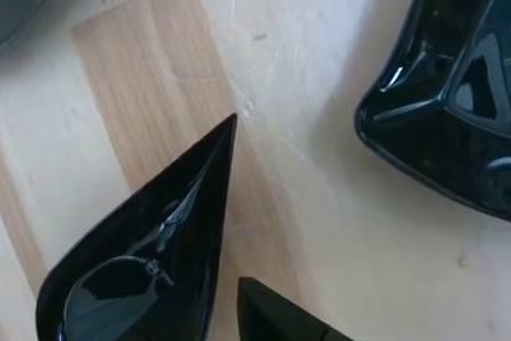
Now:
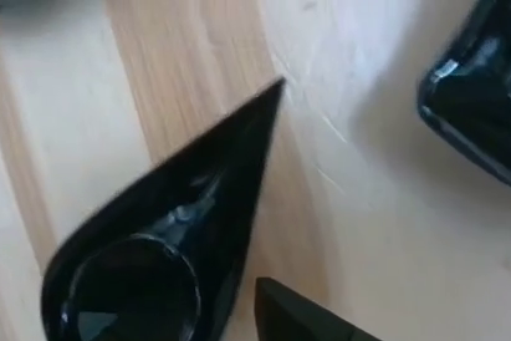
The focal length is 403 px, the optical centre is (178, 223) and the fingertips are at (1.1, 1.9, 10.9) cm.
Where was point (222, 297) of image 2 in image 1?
[201, 305]
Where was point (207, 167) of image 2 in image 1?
[177, 193]
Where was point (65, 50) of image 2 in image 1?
[40, 91]
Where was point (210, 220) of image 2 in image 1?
[186, 239]
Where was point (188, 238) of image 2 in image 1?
[167, 256]
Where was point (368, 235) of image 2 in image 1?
[331, 242]
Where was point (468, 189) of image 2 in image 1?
[417, 197]
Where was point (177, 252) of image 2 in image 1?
[158, 269]
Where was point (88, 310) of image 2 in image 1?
[81, 329]
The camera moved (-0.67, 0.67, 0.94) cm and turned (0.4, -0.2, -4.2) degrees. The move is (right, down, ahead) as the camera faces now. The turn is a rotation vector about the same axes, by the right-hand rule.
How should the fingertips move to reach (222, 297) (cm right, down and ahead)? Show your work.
Match in image 1: (201, 305)
Lens distortion: small
With the camera's turn undone = (201, 305) rotated by (-0.4, 0.2, 4.2) degrees = (196, 309)
Disparity in x = 196 - 222 = -26 px
Pixels from centre = 196 - 178 = 18 px
Depth = (focal length * move right - pixels from centre * move ahead) / disparity = (403 * (-0.67) - 18 * 0.94) / (-26) = (-270.01 - 16.92) / (-26) = -286.93 / (-26) = 11.0 cm
Right of the camera = (x - centre x) * depth / focal length = (222 - 178) * 11.0 / 403 = 1.2 cm
Down from the camera = (y - centre y) * depth / focal length = (297 - 223) * 11.0 / 403 = 2.0 cm
Offset = (right, down, depth) - fingertips = (1.2, 2.0, 11.0) - (1.1, 1.9, 10.9) = (0.1, 0.1, 0.1) cm
Between the fingers? yes
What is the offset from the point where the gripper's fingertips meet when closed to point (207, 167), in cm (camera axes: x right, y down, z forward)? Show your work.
Match in image 1: (177, 193)
Lens distortion: small
With the camera's turn undone = (177, 193) rotated by (-0.4, 0.2, 4.2) degrees = (181, 196)
Disparity in y = 196 - 167 = 29 px
Pixels from centre = 196 - 223 = -27 px
Depth = (focal length * move down - pixels from centre * move ahead) / disparity = (403 * 0.67 - (-27) * 0.94) / 29 = (270.01 - (-25.38)) / 29 = 295.39 / 29 = 10.2 cm
Right of the camera = (x - centre x) * depth / focal length = (207 - 178) * 10.2 / 403 = 0.7 cm
Down from the camera = (y - centre y) * depth / focal length = (167 - 223) * 10.2 / 403 = -1.4 cm
Offset = (right, down, depth) - fingertips = (0.7, -1.4, 10.2) - (1.1, 1.9, 10.9) = (-0.4, -3.3, -0.7) cm
Between the fingers? no
